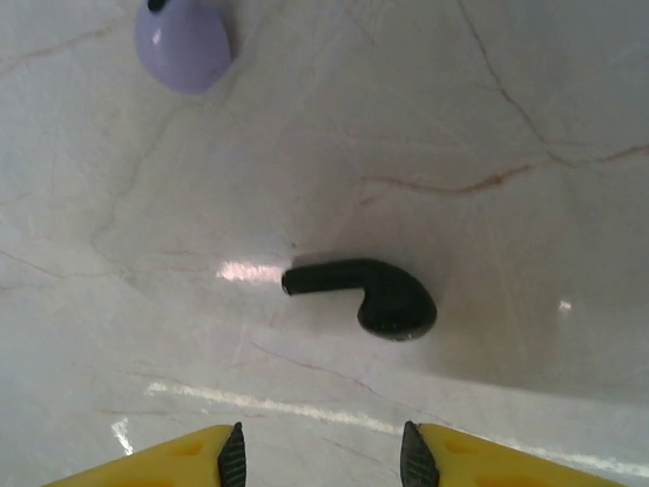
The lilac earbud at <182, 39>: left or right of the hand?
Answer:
left
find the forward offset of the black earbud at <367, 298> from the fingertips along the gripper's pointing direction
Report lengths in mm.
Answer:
20
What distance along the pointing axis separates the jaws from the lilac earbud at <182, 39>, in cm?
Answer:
1.7
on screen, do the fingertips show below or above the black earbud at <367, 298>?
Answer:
below
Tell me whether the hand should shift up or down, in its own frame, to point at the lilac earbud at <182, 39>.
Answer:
up
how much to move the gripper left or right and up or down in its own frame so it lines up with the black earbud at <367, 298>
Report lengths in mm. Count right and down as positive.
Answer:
[10, -24]
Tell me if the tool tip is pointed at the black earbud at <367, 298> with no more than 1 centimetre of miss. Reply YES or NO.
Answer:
NO
